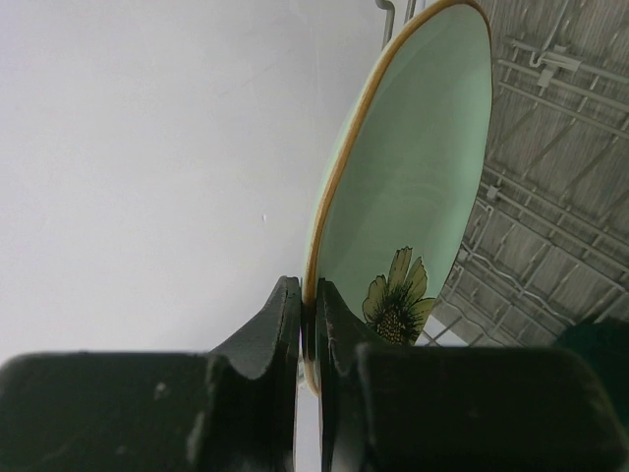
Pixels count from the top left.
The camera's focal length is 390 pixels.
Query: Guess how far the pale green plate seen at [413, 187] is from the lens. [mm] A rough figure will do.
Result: 210 millimetres
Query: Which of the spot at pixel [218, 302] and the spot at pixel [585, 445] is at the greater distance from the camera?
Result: the spot at pixel [218, 302]
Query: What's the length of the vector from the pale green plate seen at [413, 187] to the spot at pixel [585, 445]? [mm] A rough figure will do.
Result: 189 millimetres
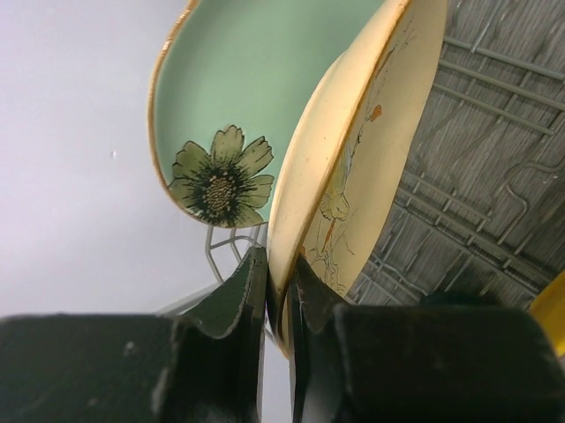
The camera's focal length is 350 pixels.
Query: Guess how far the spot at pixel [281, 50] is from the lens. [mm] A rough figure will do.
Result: 207 millimetres
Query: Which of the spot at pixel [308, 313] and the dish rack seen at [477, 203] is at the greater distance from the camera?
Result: the dish rack seen at [477, 203]
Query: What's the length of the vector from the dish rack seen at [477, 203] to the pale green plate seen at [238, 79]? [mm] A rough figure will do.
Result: 196 millimetres
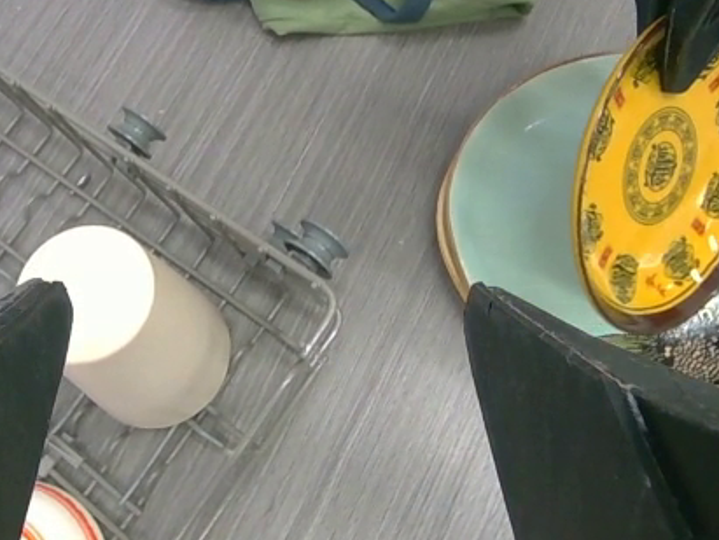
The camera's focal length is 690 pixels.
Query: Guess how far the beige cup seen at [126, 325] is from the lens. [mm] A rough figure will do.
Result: 272 millimetres
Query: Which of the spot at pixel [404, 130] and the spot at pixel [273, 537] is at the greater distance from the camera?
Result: the spot at pixel [404, 130]
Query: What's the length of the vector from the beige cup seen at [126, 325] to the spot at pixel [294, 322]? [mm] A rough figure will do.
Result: 148 millimetres
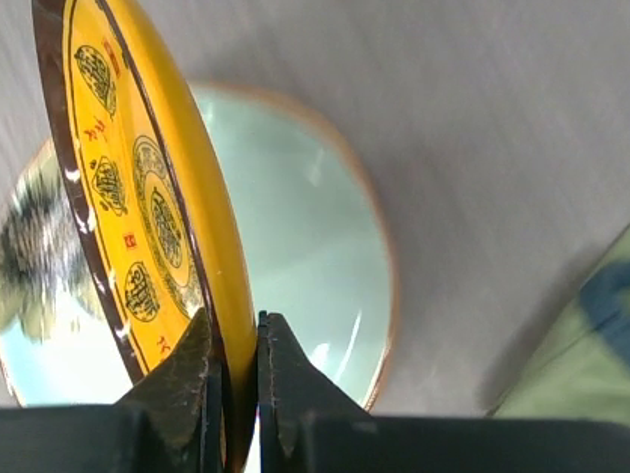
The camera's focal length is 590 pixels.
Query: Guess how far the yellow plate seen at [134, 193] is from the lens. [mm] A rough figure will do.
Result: 191 millimetres
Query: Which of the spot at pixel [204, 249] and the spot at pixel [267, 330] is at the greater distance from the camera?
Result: the spot at pixel [267, 330]
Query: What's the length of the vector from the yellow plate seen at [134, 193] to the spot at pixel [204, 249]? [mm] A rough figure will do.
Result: 102 millimetres
